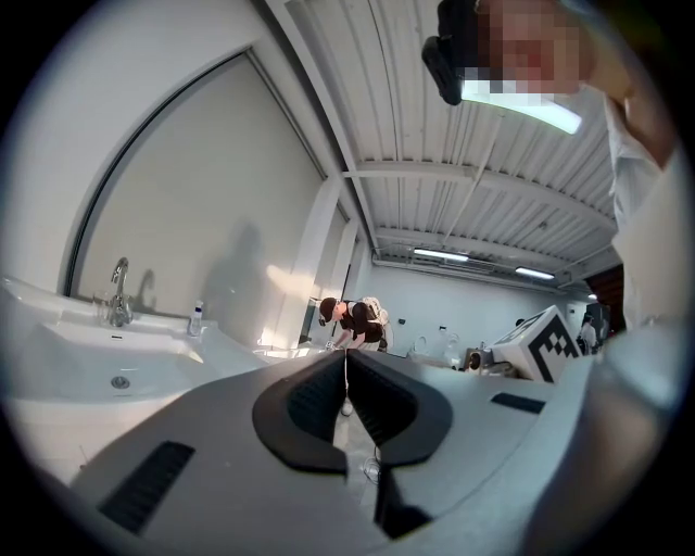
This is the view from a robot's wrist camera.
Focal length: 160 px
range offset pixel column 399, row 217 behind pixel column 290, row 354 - 1.39 m
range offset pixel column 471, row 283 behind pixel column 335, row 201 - 1.65 m
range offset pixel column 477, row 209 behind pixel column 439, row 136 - 0.75 m
